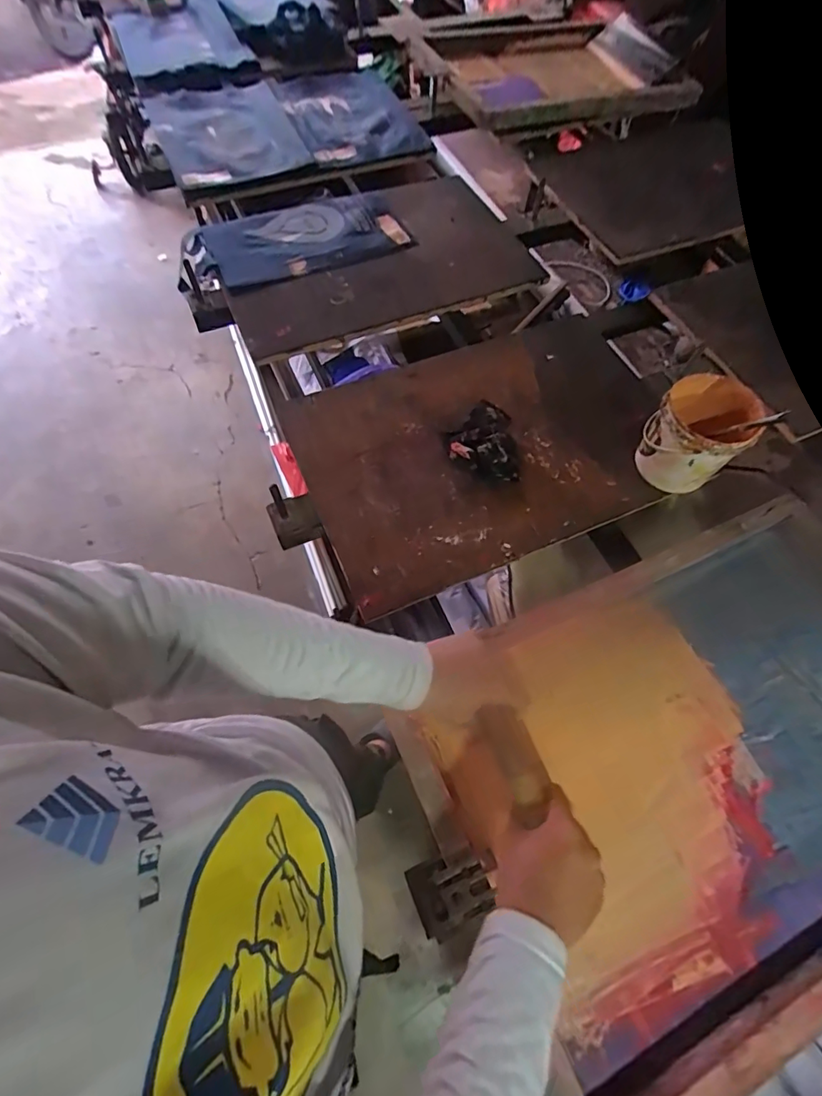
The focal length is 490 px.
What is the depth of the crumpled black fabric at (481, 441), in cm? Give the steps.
Endpoints: (484, 400), (484, 478)
Physical size ≈ 12.1 cm
Apparent size = 478 − 400 = 78 px
Distance from the camera = focal length × physical size / apparent size = 490 × 12.1 / 78 = 76.0 cm
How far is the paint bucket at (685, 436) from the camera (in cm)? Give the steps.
Endpoints: (639, 474), (748, 387)
Physical size ≈ 20.5 cm
Apparent size = √((748 − 639)² + (474 − 387)²) = 139 px
Distance from the camera = focal length × physical size / apparent size = 490 × 20.5 / 139 = 72.3 cm
